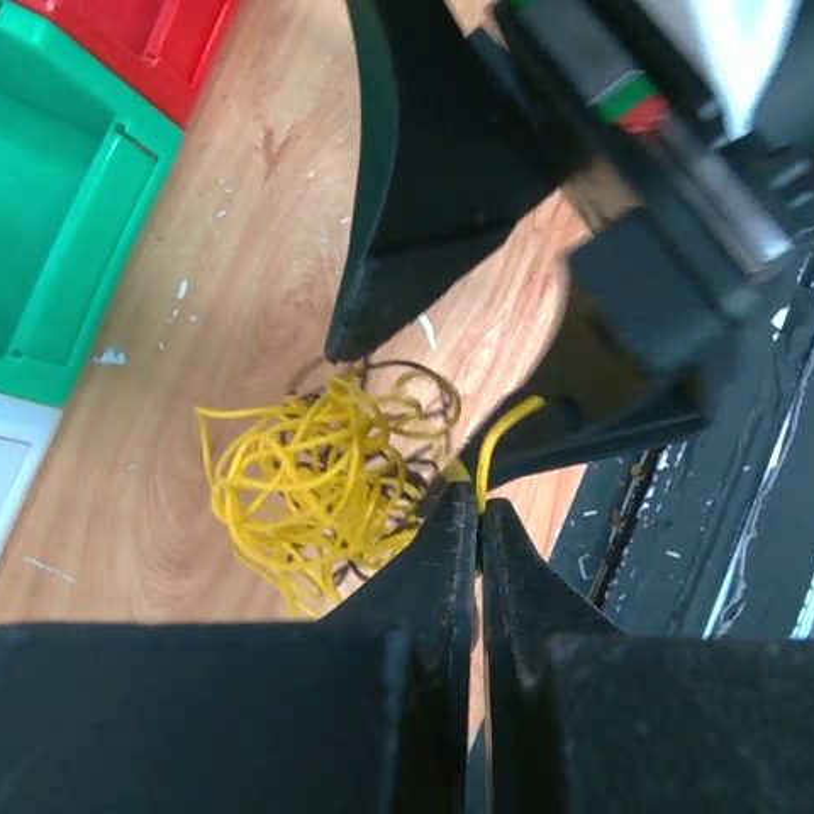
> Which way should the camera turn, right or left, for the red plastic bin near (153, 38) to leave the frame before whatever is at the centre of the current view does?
Right.
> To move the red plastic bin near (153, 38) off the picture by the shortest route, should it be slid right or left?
Left.
